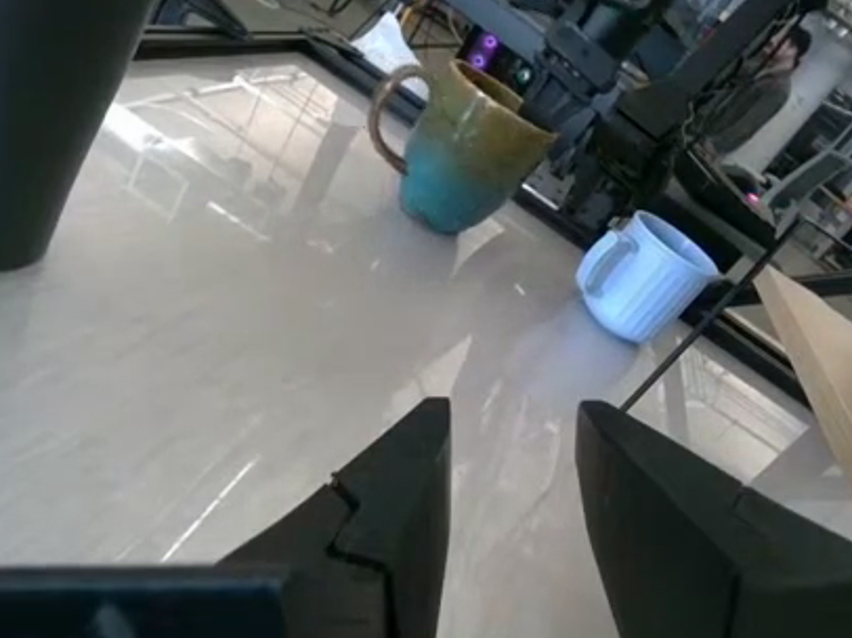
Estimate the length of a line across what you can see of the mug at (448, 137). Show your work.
Real size ≈ 12.2 cm
Endpoints: (401, 185), (502, 84)
Apparent size = √((502 - 401)² + (185 - 84)²) = 143 px
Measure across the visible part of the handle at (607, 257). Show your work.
Real size ≈ 5.9 cm
Endpoints: (582, 289), (625, 235)
Apparent size = √((625 - 582)² + (289 - 235)²) = 69 px
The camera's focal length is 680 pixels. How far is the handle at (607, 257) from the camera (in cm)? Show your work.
Distance from the camera = focal length × real size / apparent size = 680 × 5.9 / 69 = 58.1 cm
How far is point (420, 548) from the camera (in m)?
0.074
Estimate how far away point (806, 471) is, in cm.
59.0
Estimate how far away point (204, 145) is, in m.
0.465
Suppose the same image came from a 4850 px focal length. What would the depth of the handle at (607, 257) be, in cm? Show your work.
Distance from the camera = focal length × real size / apparent size = 4850 × 5.9 / 69 = 414.7 cm
